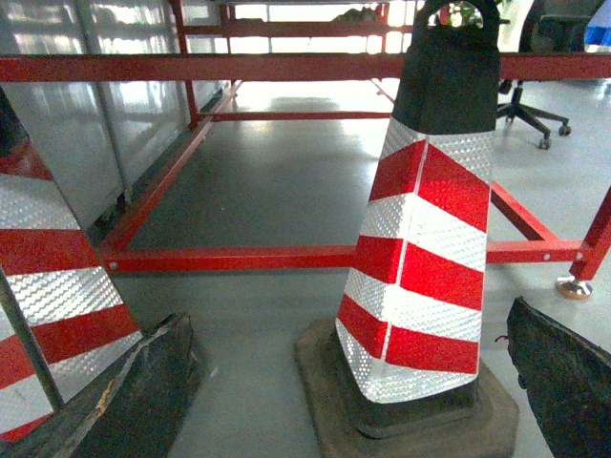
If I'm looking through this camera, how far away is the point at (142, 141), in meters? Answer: Looks like 1.460 m.
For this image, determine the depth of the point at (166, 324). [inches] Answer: Estimated at 3.6 in.
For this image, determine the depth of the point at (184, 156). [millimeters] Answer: Its depth is about 1503 mm.
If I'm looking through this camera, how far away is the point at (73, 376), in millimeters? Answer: 548 mm, roughly.
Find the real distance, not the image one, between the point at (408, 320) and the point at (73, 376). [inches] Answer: I'd say 19.0 in.
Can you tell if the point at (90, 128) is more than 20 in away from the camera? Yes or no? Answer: Yes
